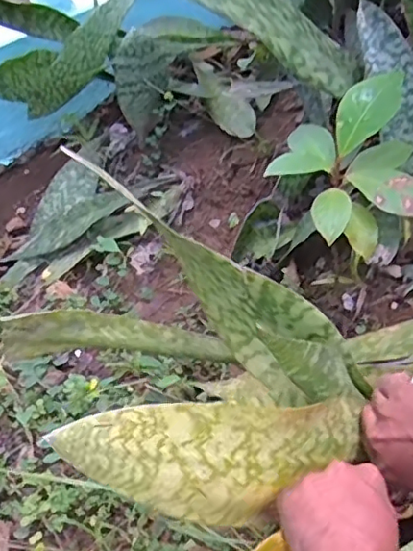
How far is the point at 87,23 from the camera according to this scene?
99.9cm

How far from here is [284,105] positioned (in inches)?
41.00

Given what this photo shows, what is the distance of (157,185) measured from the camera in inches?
40.59

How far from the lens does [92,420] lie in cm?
35.7

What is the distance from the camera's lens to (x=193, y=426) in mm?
388

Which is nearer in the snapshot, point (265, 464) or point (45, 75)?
point (265, 464)

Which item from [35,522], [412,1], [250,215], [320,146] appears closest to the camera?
[412,1]

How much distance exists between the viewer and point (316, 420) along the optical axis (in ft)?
1.537

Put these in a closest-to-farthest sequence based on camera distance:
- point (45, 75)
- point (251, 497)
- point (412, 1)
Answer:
point (251, 497) < point (412, 1) < point (45, 75)

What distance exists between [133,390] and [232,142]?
0.446m

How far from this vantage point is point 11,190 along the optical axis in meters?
1.276

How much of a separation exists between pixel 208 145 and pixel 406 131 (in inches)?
17.61

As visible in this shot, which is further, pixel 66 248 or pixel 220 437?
pixel 66 248

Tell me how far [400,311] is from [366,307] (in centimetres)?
4.6

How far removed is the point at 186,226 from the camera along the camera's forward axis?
1.010m

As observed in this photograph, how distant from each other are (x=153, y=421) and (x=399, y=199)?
0.326m

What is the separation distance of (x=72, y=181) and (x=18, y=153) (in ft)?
0.736

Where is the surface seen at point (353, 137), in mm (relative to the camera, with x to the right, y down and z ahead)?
(148, -138, 586)

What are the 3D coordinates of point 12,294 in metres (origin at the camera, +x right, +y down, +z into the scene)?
(-0.347, 0.034, 1.054)

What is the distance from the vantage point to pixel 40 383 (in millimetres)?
845

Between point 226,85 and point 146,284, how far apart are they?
0.395 metres

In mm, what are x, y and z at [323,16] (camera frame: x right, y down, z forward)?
(195, -432, 972)

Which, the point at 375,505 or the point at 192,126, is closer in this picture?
the point at 375,505
